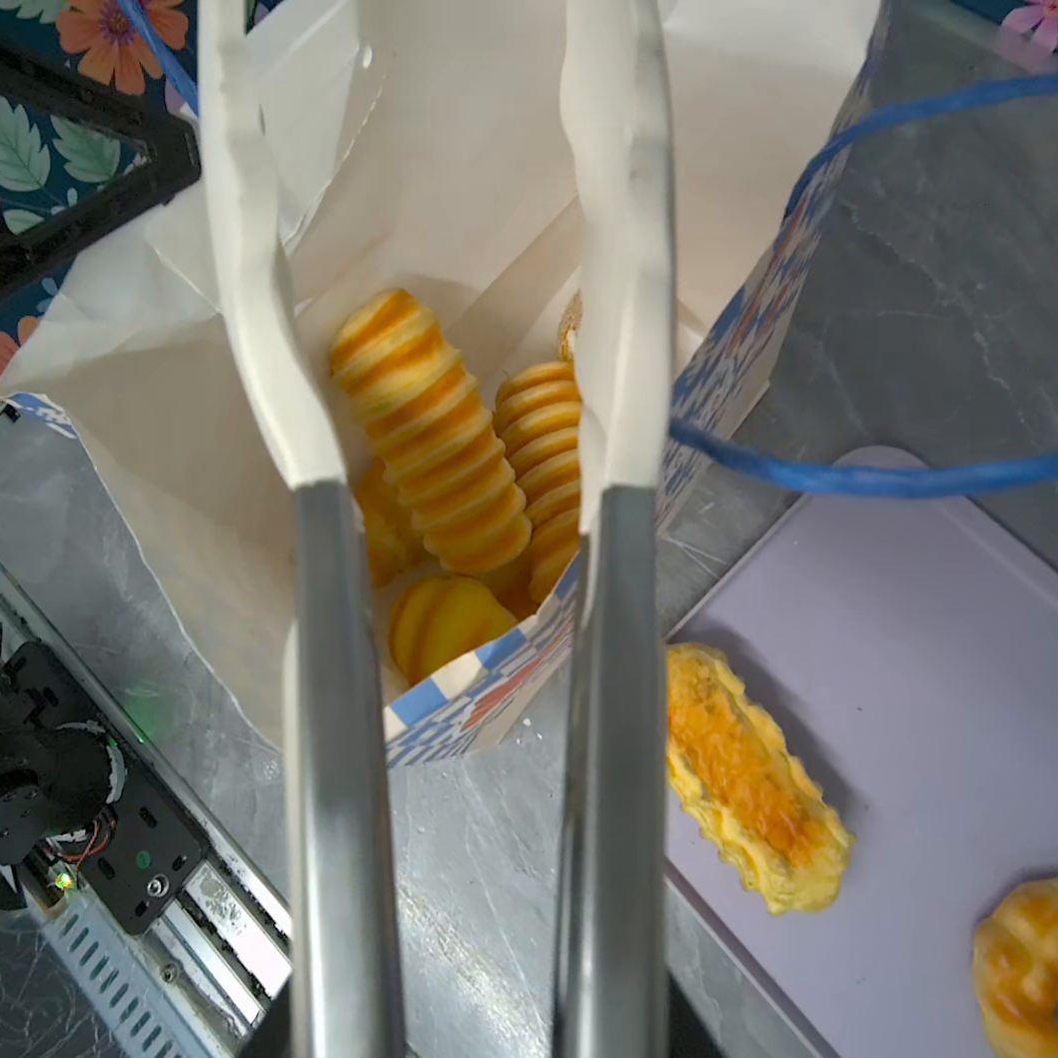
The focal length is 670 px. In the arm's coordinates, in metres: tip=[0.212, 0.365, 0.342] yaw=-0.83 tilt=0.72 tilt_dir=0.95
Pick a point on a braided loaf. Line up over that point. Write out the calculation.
Braided loaf: at (754, 774)
Where the gripper would land: (467, 964)
Gap right in the picture ≈ 0.099 m
Gap up in the picture ≈ 0.016 m
Picture right, in the arm's axes = (cos(yaw), sin(yaw)) = (cos(-0.83), sin(-0.83)) = (0.675, -0.738)
Picture up, in the arm's axes = (-sin(yaw), cos(yaw)) = (0.738, 0.675)
Move = gap right × picture right + gap up × picture up = 0.099 × (0.675, -0.738) + 0.016 × (0.738, 0.675) = (0.079, -0.062) m
Goal = tip + move = (0.212, 0.365) + (0.079, -0.062) = (0.291, 0.303) m
Distance to move = √(0.079² + (-0.062)²) = 0.100 m
Already lined up (within 0.02 m)? 0.100 ≥ 0.02, so no
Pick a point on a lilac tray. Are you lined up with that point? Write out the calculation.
Lilac tray: at (1029, 677)
Where the gripper would land: (467, 964)
Gap right in the picture ≈ 0.260 m
Gap up in the picture ≈ 0.063 m
Picture right, in the arm's axes = (cos(yaw), sin(yaw)) = (cos(-0.83), sin(-0.83)) = (0.675, -0.738)
Picture up, in the arm's axes = (-sin(yaw), cos(yaw)) = (0.738, 0.675)
Move = gap right × picture right + gap up × picture up = 0.260 × (0.675, -0.738) + 0.063 × (0.738, 0.675) = (0.222, -0.149) m
Goal = tip + move = (0.212, 0.365) + (0.222, -0.149) = (0.434, 0.216) m
Distance to move = √(0.222² + (-0.149)²) = 0.267 m
Lined up (within 0.02 m)? 0.267 ≥ 0.02, so no
